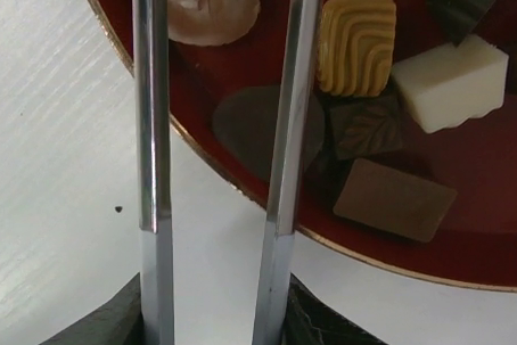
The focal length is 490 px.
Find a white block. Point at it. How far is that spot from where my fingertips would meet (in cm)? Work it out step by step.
Where the fingertips would meet: pixel (214, 271), depth ≈ 15.0 cm
White block: pixel (451, 80), depth ≈ 13.7 cm
Forward = object depth − fingertip depth = 13.7 − 15.0 = -1.3 cm
Right of the fingertips ≈ 6.6 cm
Down from the fingertips ≈ -5.5 cm
Straight-line distance = √(forward² + right² + down²) = √((-1.3)² + 6.6² + (-5.5)²) = 8.7 cm
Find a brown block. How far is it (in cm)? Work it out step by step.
Position in the image: (391, 199)
Edges: (344, 185), (443, 218)
Size in the image = √((443 − 344)² + (218 − 185)²) = 104 px
Real size ≈ 3.5 cm
Distance from the camera = focal length × real size ÷ size in the image = 490 × 3.5 ÷ 104 = 16.5 cm
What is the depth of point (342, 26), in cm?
13.3
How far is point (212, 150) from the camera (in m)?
0.152
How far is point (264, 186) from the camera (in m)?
0.159
